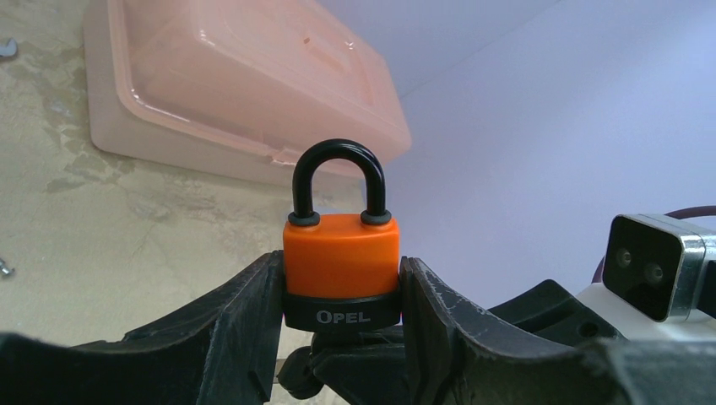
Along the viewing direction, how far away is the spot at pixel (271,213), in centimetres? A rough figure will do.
Around 58 centimetres.
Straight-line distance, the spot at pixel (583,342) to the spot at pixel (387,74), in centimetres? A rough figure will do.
Around 56 centimetres.
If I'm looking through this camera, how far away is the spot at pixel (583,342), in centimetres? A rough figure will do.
Around 15 centimetres.
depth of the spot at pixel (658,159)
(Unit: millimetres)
Around 586 millimetres.
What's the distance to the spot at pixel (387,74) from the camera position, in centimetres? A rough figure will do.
Around 63 centimetres.
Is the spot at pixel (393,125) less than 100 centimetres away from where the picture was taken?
Yep.
